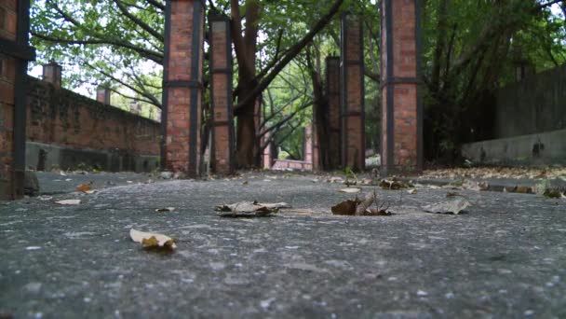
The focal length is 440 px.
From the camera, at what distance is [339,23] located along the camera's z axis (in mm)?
13641

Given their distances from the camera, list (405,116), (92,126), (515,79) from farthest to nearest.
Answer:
1. (92,126)
2. (515,79)
3. (405,116)

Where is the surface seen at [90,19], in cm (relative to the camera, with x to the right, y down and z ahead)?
(-558, -407, 1273)

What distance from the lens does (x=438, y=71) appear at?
36.7ft

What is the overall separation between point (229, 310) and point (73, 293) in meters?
0.31

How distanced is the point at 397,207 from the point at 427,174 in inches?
195

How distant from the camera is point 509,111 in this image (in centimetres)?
1112

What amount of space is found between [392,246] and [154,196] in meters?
2.26

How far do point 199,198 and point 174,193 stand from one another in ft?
1.50

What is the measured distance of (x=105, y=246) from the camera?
1243 mm

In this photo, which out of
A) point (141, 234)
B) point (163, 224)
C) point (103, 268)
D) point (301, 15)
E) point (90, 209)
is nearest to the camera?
point (103, 268)

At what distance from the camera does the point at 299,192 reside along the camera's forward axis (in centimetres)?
375

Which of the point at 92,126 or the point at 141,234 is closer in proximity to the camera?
the point at 141,234

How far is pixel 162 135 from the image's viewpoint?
23.3ft

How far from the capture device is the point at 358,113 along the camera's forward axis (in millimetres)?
12062

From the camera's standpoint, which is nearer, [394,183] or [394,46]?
[394,183]

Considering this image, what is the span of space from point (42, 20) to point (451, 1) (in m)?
10.2

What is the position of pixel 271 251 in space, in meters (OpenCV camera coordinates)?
(-0.03, 0.26, 1.24)

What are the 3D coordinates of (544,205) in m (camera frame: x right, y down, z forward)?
(1.55, 0.27, 2.61)

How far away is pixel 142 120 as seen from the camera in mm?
20047

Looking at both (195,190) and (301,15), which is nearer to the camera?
(195,190)

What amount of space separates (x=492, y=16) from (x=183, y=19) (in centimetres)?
637

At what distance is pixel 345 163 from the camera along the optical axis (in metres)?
12.1
